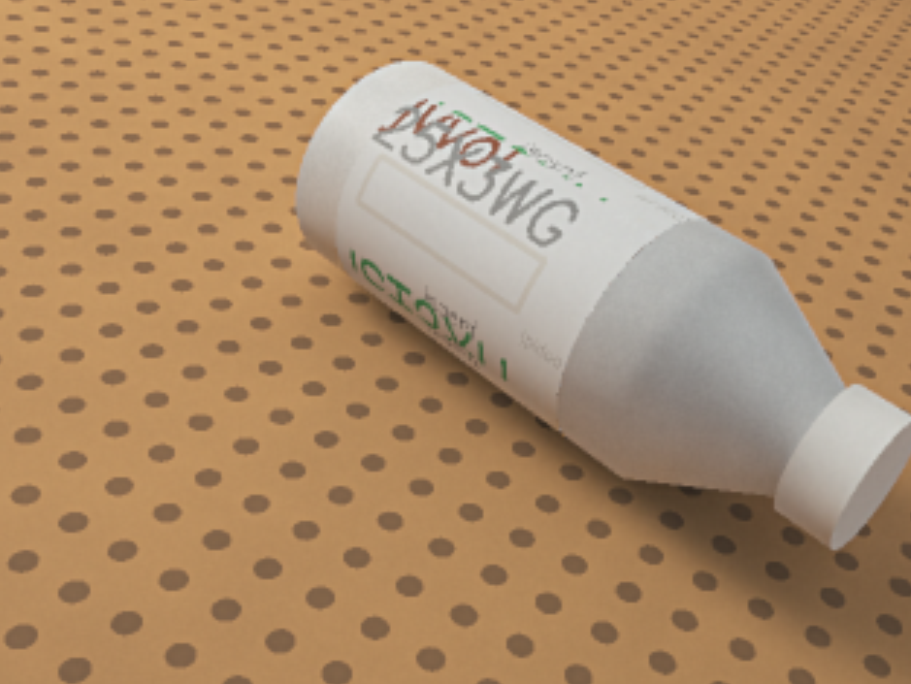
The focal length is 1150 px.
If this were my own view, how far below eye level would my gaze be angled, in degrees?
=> 37
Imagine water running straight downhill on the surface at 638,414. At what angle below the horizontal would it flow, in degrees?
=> 85
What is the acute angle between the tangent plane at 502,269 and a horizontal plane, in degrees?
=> 62
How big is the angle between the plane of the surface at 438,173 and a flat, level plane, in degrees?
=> 42
